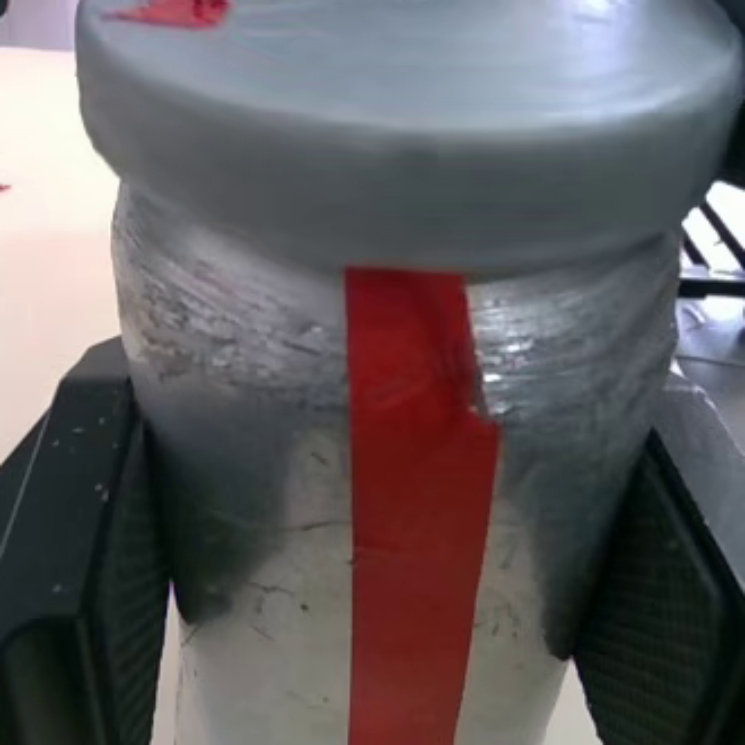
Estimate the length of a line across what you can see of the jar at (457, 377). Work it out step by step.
Physical span ≈ 4.0 cm
Opposite edges: (132, 377), (662, 377)
Apparent span = 662 - 132 = 530 px
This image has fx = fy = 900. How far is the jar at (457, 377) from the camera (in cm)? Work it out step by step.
Depth = focal length × physical span / apparent span = 900 × 4.0 / 530 = 6.8 cm
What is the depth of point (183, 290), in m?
0.062
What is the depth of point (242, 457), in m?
0.064
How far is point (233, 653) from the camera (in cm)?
7.7
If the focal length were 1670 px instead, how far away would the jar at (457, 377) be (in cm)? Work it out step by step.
Depth = focal length × physical span / apparent span = 1670 × 4.0 / 530 = 12.6 cm
